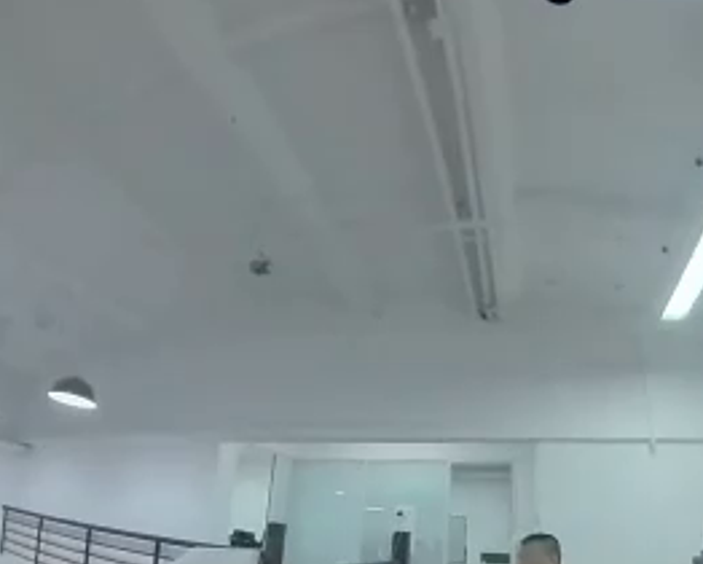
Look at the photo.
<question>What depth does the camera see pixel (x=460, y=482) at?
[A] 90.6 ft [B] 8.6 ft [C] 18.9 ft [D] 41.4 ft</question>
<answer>[C]</answer>
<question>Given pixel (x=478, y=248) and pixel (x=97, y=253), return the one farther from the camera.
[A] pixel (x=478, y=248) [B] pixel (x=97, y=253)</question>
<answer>[B]</answer>
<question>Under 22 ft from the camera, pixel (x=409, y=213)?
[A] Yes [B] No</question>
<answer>[A]</answer>
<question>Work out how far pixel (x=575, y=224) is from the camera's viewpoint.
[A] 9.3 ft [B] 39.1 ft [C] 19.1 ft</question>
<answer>[A]</answer>
